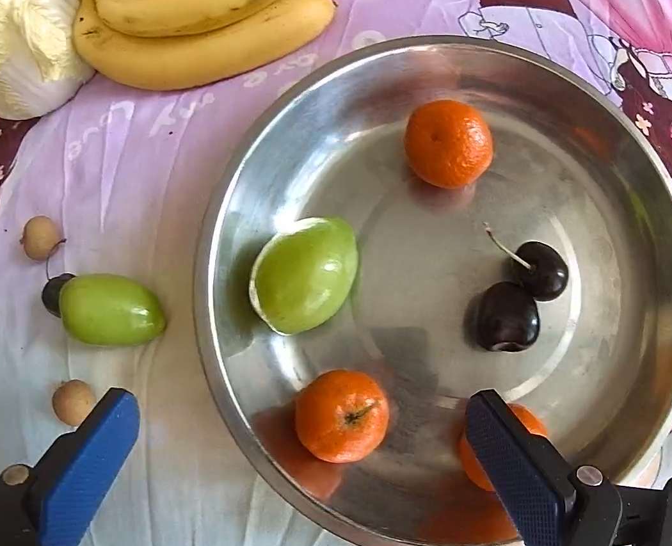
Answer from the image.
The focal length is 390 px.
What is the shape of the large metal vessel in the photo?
The large metal vessel is round.

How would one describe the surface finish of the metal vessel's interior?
Smooth and shiny

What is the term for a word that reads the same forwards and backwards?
A palindrome

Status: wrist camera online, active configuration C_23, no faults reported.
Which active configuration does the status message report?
C_23

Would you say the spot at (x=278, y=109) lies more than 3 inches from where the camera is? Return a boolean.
true

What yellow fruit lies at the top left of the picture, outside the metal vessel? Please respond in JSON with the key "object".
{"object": "bananas"}

